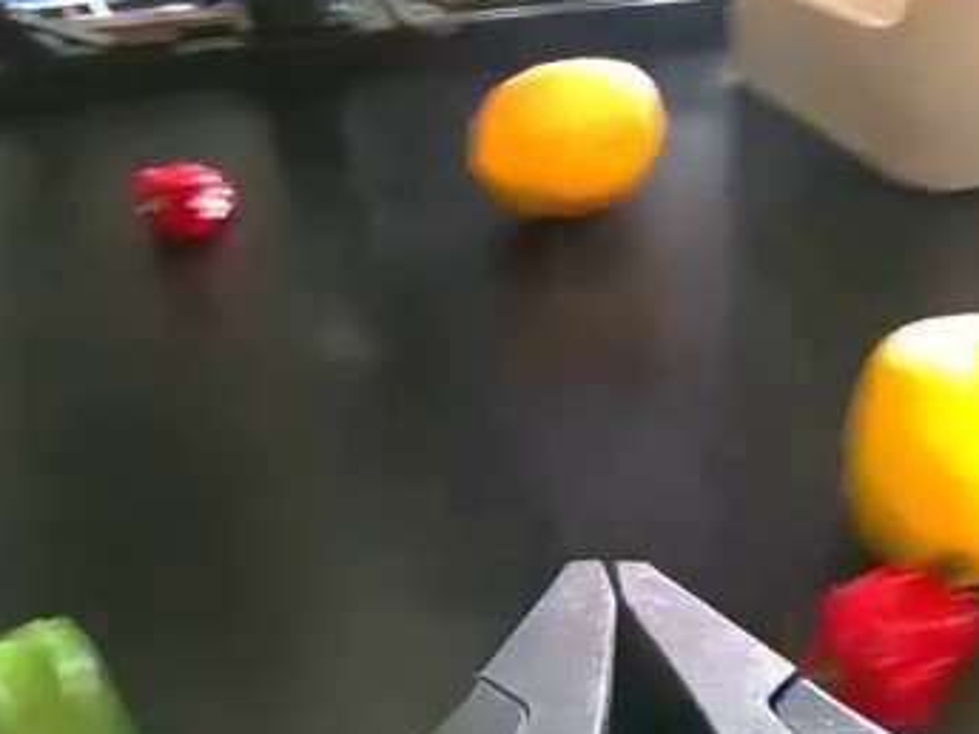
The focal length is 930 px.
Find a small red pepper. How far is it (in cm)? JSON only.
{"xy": [186, 189], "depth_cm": 35.5}
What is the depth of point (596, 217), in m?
0.37
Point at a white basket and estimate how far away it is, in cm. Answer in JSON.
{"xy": [937, 41], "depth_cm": 33.4}
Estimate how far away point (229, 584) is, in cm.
22.3
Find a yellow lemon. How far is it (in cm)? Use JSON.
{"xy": [977, 439], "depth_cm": 19.0}
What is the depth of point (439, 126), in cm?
45.7
